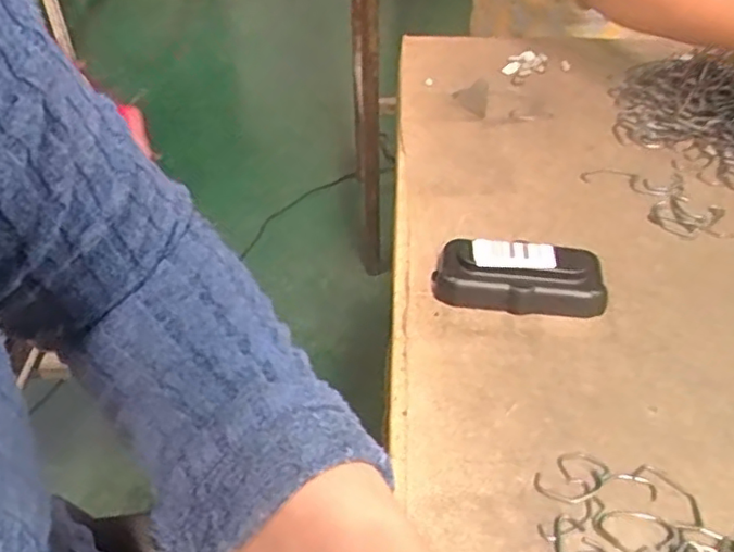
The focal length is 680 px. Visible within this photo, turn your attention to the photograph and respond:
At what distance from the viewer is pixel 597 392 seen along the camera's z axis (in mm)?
400

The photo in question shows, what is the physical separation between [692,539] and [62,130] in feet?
1.094

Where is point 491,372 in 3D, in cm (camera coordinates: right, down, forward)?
(7.6, 5.8, 41.3)

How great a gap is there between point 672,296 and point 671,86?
0.278 meters

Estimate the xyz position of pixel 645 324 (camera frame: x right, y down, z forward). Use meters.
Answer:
(0.180, 0.031, 0.440)

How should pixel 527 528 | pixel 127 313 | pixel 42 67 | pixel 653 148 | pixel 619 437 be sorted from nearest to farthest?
pixel 42 67, pixel 127 313, pixel 527 528, pixel 619 437, pixel 653 148

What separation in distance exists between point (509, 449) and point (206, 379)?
0.645ft

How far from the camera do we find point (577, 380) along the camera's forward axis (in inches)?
15.98

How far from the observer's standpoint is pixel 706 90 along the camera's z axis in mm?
637

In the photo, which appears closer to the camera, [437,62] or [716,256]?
[716,256]

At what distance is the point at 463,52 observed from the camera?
733 millimetres

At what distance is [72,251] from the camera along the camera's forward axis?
23.2cm

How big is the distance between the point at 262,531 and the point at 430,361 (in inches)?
8.91

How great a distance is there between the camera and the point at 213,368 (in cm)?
24.7

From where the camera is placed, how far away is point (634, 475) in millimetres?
364

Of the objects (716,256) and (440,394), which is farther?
(716,256)

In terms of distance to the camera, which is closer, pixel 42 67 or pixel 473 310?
pixel 42 67

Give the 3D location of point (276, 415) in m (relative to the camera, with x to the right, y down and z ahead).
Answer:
(-0.030, 0.046, 0.226)

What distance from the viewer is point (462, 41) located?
0.749m

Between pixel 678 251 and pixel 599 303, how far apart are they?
0.334 feet

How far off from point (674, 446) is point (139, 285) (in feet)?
0.970

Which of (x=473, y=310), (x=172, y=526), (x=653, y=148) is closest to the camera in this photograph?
(x=172, y=526)

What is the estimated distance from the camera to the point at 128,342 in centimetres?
26.4
